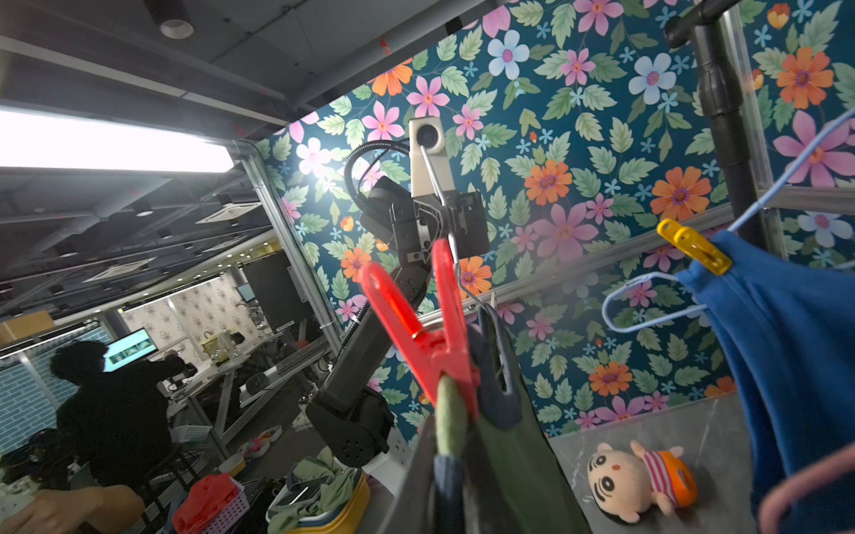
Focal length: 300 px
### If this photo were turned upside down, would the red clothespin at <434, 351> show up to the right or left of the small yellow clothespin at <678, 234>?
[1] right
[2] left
1

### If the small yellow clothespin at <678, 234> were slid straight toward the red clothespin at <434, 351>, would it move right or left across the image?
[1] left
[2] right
1

